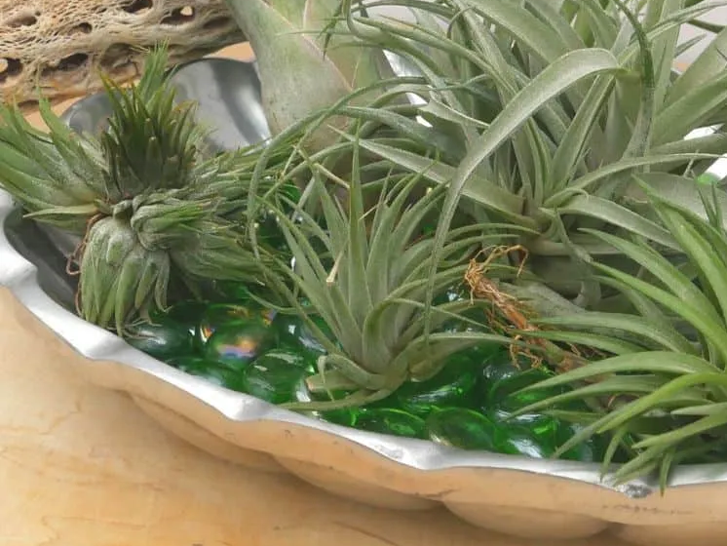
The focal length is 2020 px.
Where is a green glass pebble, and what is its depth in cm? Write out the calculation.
Location: (540, 439)
Edge pixels: (496, 430), (598, 450)
Size in pixels = sqrt((598 - 496)^2 + (450 - 430)^2) = 104 px
Physical size ≈ 2.1 cm
Depth = focal length * physical size / size in pixels = 2020 * 2.1 / 104 = 40.8 cm
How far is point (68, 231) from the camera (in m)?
0.449
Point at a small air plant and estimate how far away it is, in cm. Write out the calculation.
Location: (363, 266)
Edge pixels: (297, 129), (421, 376)
Size in pixels = sqrt((421 - 297)^2 + (376 - 129)^2) = 276 px
Physical size ≈ 5.6 cm
Depth = focal length * physical size / size in pixels = 2020 * 5.6 / 276 = 41.0 cm
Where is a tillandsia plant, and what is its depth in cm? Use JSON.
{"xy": [707, 350], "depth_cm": 39.4}
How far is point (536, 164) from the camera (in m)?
0.424
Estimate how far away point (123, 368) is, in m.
0.397
